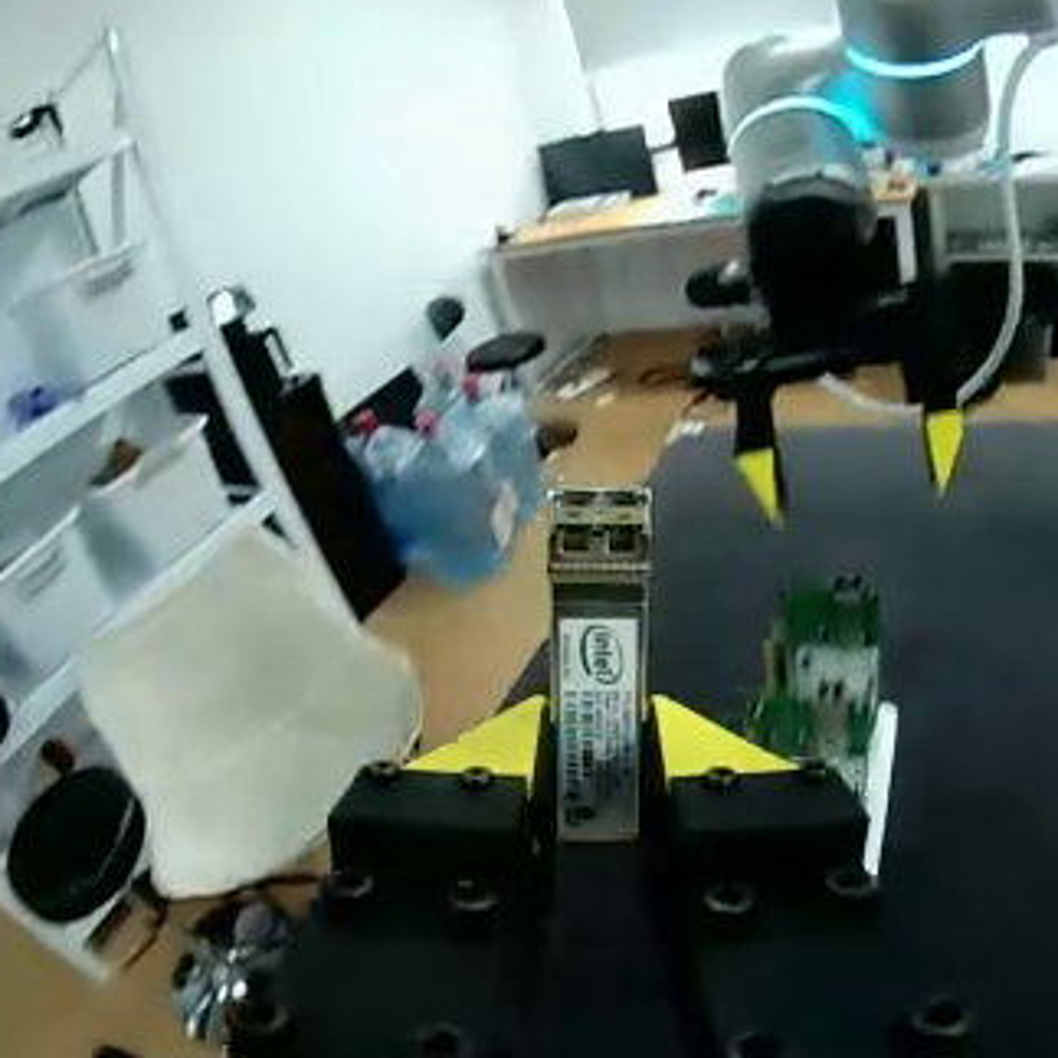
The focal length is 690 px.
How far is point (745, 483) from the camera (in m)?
0.73
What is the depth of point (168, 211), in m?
1.21
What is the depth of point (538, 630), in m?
1.76
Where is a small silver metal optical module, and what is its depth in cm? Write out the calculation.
Pixel: (597, 669)
Endpoints: (551, 666), (646, 666)
Span in the image = 646 - 551 = 95 px
Physical span ≈ 1.6 cm
Depth = focal length · physical span / span in the image = 690 · 1.6 / 95 = 11.6 cm
